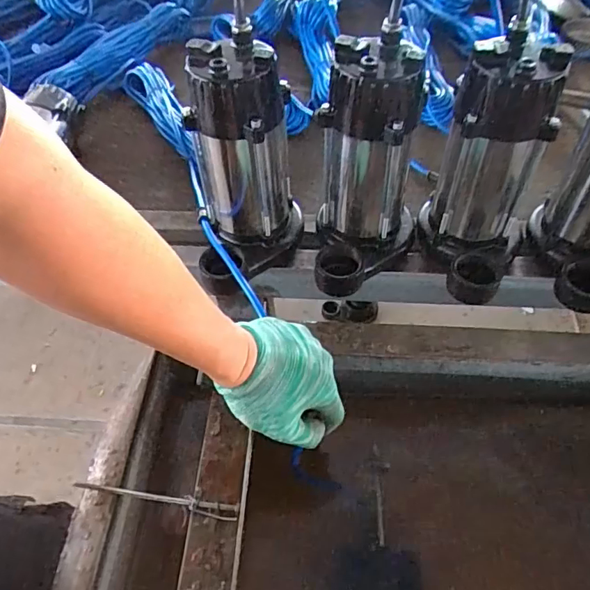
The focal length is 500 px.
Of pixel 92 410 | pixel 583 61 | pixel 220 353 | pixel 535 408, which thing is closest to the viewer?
pixel 220 353

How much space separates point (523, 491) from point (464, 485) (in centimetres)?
6.1

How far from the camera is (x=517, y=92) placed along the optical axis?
0.448 metres

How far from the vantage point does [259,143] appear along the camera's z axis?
492mm

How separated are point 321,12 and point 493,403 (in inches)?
28.03

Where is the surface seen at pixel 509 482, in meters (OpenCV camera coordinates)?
(0.238, 0.208, 0.552)

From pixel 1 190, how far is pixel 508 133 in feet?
1.417

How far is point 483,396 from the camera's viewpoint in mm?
588

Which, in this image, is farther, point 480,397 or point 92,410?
point 92,410

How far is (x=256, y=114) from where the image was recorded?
48.6 centimetres

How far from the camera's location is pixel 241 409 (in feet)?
1.423

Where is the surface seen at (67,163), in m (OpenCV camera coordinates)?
(-0.114, -0.066, 0.249)

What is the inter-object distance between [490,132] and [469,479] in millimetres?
378

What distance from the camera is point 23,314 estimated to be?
1598mm

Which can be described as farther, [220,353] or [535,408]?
[535,408]

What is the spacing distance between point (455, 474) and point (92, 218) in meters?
0.495

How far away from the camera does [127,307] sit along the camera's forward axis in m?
0.308

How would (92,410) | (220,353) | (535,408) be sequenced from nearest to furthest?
(220,353)
(535,408)
(92,410)

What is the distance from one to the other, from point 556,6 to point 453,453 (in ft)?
3.086

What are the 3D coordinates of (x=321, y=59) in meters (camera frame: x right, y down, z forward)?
(0.048, -0.418, 0.882)

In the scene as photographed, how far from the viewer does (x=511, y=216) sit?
558 millimetres

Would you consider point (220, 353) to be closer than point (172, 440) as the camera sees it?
Yes

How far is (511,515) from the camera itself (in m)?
0.541
